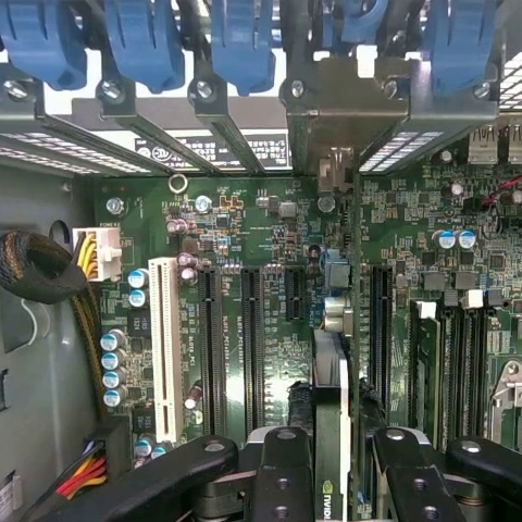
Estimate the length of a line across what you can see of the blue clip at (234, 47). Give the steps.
Physical span ≈ 1.1 cm
Edge pixels: (211, 47), (271, 47)
Apparent span = 271 − 211 = 60 px
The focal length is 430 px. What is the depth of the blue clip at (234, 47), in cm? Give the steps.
Distance from the camera = focal length × physical span ÷ apparent span = 430 × 1.1 ÷ 60 = 7.9 cm
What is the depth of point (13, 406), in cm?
15.6
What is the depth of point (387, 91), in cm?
9.4
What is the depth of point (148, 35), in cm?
7.8
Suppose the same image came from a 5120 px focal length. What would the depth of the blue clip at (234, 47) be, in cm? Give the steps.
Distance from the camera = focal length × physical span ÷ apparent span = 5120 × 1.1 ÷ 60 = 93.9 cm
